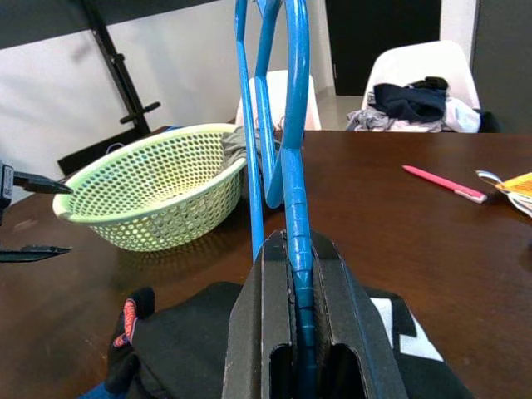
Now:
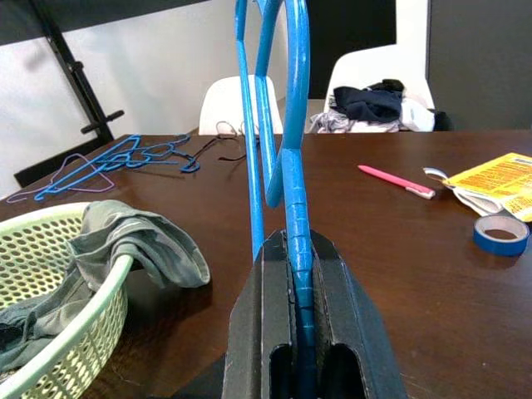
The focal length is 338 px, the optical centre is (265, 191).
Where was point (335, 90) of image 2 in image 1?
[375, 87]
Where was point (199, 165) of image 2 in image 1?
hidden
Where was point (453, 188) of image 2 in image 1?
[507, 193]
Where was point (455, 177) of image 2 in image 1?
[509, 181]
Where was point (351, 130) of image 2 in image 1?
[390, 128]
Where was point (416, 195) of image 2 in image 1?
[465, 199]
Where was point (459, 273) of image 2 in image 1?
[515, 282]
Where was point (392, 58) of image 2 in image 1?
[436, 55]
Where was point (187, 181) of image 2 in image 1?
hidden
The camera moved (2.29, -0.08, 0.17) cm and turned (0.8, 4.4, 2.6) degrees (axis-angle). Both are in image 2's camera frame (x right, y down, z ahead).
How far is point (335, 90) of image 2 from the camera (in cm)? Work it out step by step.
Same point in image 1: (375, 87)
Lens distortion: small
With the camera's turn undone = (375, 87) rotated by (-0.8, -4.4, -2.6) degrees = (342, 90)
Parallax in x = 342 - 335 = 7 px, too small to triangulate
Depth: about 97.8 cm
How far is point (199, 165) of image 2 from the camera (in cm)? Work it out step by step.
Same point in image 1: hidden, so can't triangulate
Depth: about 69.8 cm
